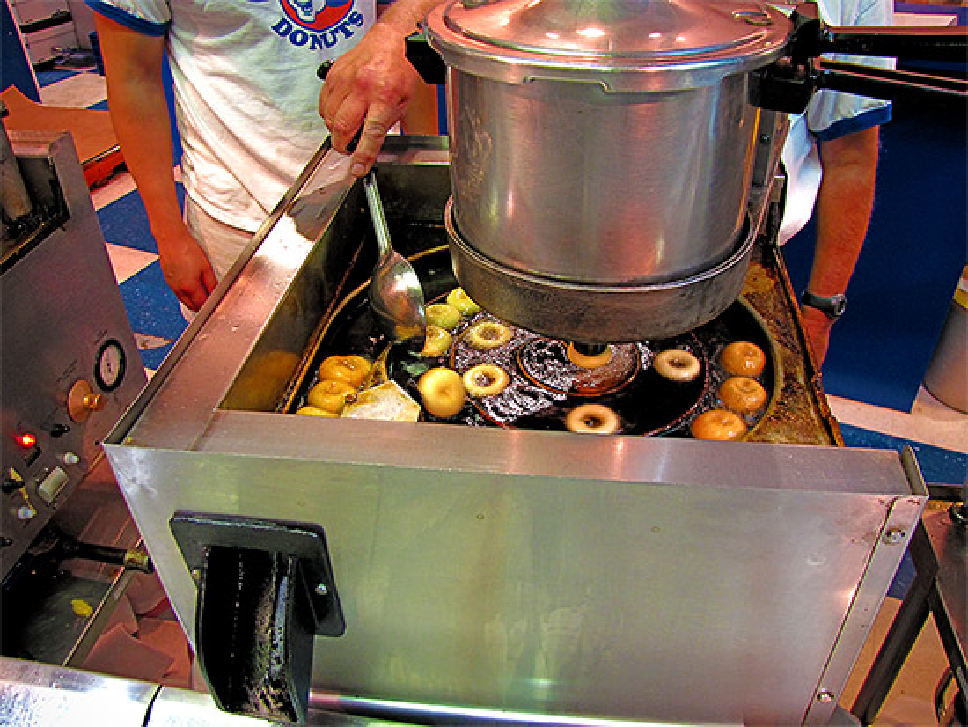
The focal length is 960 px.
Teleop here, how wide is the metal bracket so I can set the jaws? Roughly is fine.
Answer:
12 cm.
Depth to the golden brown donut at (718, 425), please. Roughly is fine.
Answer:
101 cm.
Determine the length of the golden brown donut at (718, 425). Roughly is fine.
Answer:
6 cm.
How do the metal bracket and the metal slotted spoon compare, which is closer to the camera?
Answer:
The metal bracket.
